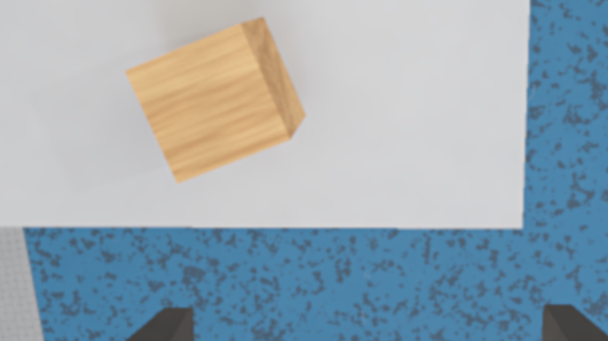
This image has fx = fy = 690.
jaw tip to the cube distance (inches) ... 8.7
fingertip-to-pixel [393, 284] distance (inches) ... 11.6
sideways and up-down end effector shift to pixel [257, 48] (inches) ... left: 2.2 and up: 1.0
